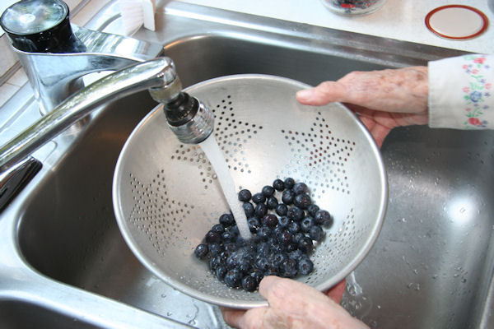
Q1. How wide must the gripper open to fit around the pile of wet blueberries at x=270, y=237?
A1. 118 millimeters

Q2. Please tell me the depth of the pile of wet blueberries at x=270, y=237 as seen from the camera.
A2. 653 millimeters

